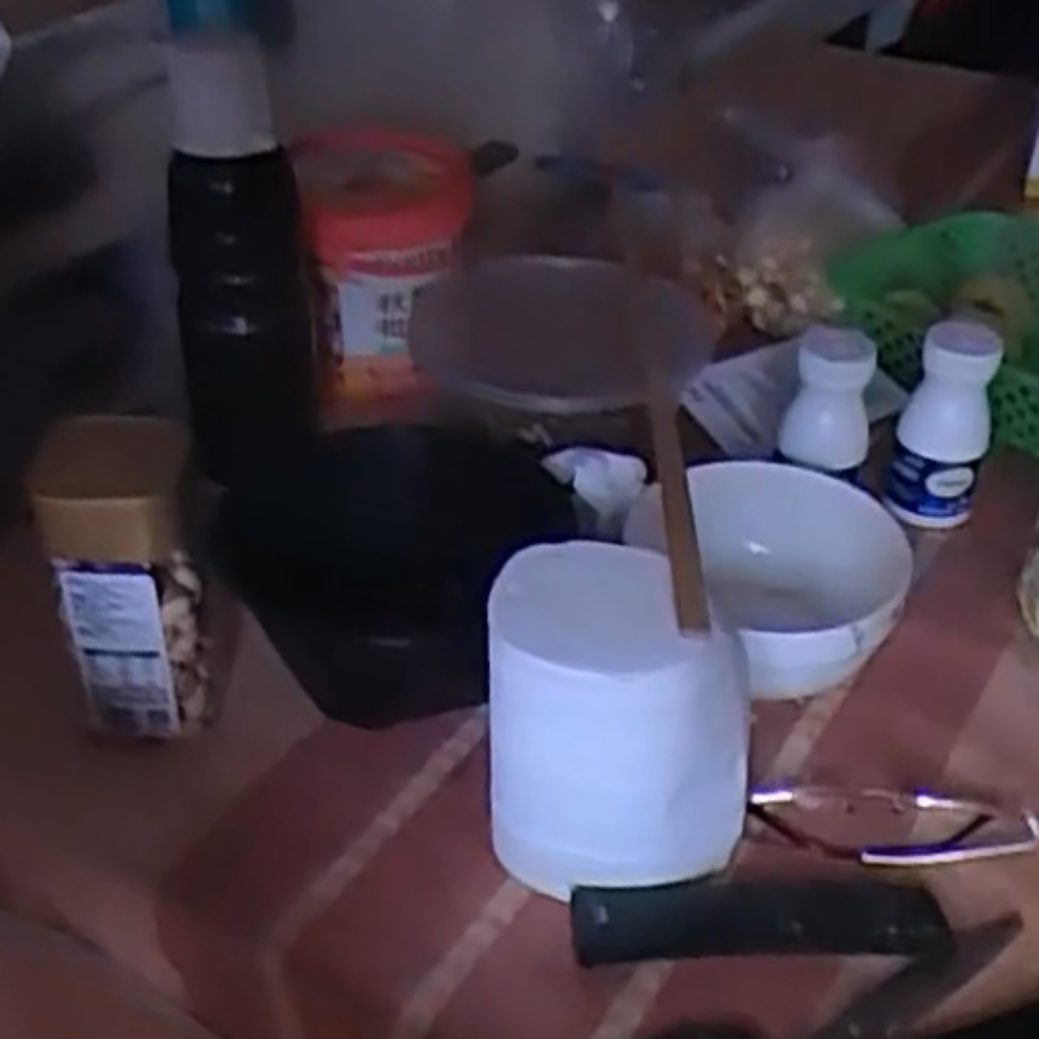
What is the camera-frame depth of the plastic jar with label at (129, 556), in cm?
63.3
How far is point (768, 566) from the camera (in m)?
0.669
